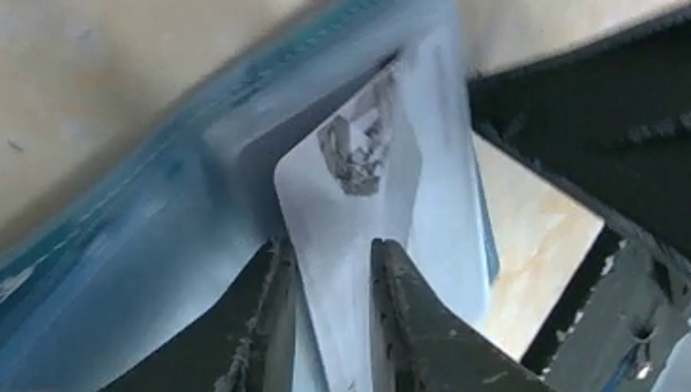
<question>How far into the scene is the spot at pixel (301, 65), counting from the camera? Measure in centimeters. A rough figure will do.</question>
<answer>15 cm</answer>
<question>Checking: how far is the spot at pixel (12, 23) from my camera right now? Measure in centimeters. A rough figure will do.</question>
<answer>11 cm</answer>
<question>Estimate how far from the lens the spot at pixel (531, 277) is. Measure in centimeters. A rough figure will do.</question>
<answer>27 cm</answer>
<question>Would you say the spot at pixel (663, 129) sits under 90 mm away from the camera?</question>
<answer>no</answer>
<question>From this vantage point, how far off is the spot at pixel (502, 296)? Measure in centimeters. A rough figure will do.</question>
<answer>26 cm</answer>
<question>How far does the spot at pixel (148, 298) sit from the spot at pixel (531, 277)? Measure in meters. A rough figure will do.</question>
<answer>0.16 m</answer>
